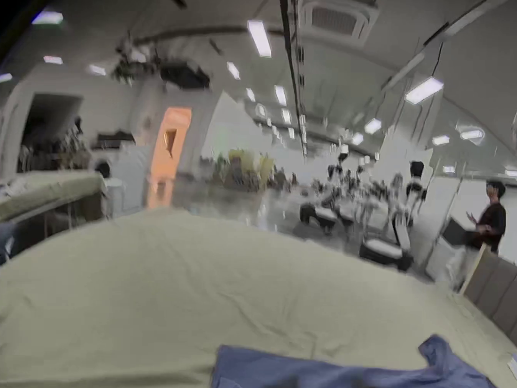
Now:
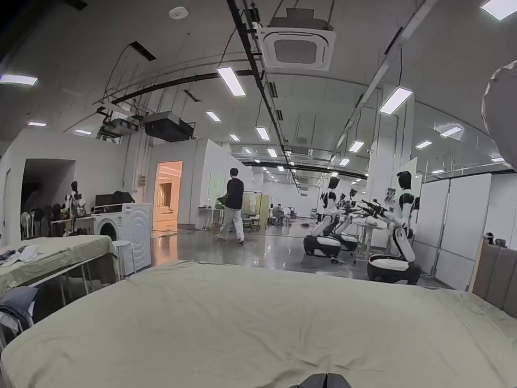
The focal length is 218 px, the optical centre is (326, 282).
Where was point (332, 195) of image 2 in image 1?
[338, 169]
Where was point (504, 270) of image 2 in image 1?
[501, 281]
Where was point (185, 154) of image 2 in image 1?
[196, 103]
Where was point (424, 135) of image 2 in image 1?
[444, 131]
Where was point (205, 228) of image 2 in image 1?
[203, 180]
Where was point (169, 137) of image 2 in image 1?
[184, 85]
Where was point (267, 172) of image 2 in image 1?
[277, 134]
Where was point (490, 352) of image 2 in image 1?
[476, 362]
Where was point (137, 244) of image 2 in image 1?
[130, 186]
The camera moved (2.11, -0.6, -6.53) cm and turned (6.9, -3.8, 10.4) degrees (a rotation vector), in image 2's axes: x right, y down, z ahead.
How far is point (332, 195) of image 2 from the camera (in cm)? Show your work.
In image 1: (338, 169)
Lens distortion: too large to triangulate
Depth: about 387.2 cm
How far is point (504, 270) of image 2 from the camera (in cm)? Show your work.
In image 1: (501, 281)
Lens distortion: too large to triangulate
Depth: about 98.2 cm
